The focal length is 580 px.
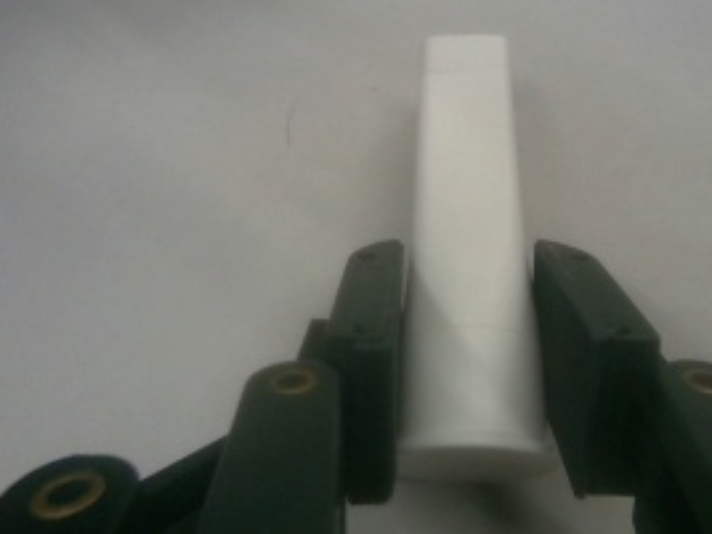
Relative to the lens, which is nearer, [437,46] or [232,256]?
[437,46]

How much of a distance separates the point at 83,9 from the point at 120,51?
2.3 centimetres

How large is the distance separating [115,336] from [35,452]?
2.5 centimetres

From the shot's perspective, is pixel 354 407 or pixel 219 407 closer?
pixel 354 407

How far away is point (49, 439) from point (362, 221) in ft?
0.243

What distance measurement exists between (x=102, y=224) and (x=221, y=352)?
0.045 metres

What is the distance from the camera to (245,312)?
12.3cm

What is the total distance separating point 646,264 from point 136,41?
0.144m

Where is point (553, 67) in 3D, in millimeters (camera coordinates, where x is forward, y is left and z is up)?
(140, -50, 51)

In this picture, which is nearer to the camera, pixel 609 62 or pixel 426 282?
pixel 426 282

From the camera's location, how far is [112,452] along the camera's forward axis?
114mm

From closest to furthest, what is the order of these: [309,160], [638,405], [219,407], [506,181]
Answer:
1. [638,405]
2. [506,181]
3. [219,407]
4. [309,160]

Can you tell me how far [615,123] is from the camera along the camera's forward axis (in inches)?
5.14

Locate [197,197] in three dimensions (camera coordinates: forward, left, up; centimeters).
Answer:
(13.8, 3.6, 1.6)

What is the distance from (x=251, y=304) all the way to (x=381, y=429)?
0.203 feet

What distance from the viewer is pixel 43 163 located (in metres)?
0.148

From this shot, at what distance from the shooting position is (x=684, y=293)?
0.110m

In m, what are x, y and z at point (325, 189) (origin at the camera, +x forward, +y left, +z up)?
(0.134, 0.007, 0.018)

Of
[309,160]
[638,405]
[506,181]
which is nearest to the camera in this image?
[638,405]

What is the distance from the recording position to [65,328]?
0.127 m

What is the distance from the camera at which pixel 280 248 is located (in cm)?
12.8

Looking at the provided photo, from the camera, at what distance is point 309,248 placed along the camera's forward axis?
5.01 inches

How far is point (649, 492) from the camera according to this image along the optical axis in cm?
6.3
